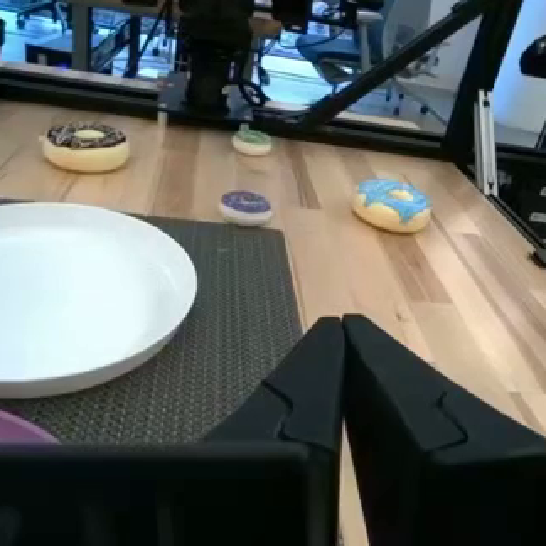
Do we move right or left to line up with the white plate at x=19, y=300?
Left, judging by the image.

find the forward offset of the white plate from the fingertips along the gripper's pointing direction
Something like 0.218 metres.

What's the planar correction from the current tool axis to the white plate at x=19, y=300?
You'd move 0.187 metres left and 0.095 metres down.

